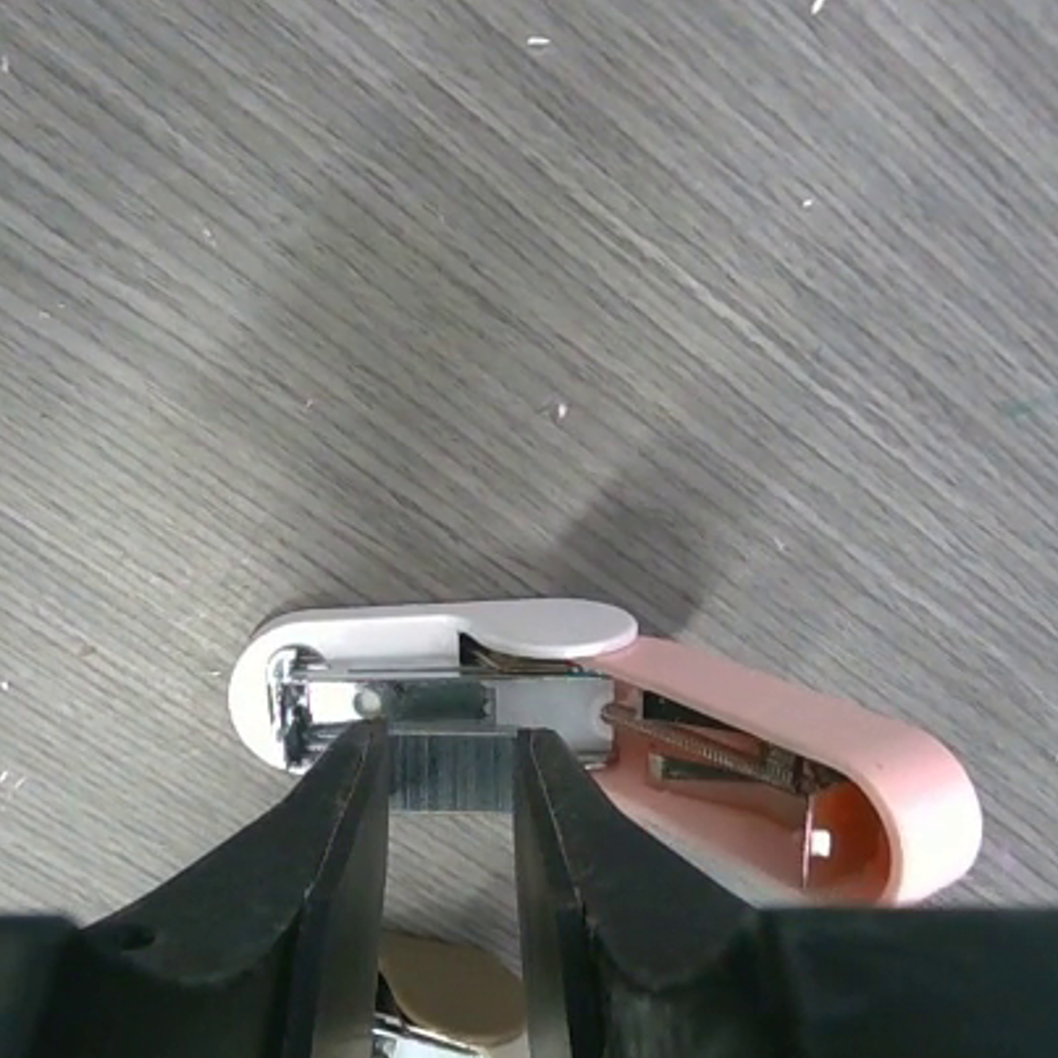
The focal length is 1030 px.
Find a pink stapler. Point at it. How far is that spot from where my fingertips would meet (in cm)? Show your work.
Where the fingertips would meet: at (451, 750), depth ≈ 14.9 cm
Pink stapler: at (775, 778), depth ≈ 13.9 cm
Forward = object depth - fingertip depth = 13.9 - 14.9 = -1.0 cm
Right of the fingertips ≈ 4.4 cm
Down from the fingertips ≈ 0.3 cm
Distance = √(forward² + right² + down²) = √((-1.0)² + 4.4² + 0.3²) = 4.5 cm
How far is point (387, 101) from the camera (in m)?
0.153
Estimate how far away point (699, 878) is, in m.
0.090
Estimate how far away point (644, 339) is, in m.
0.165
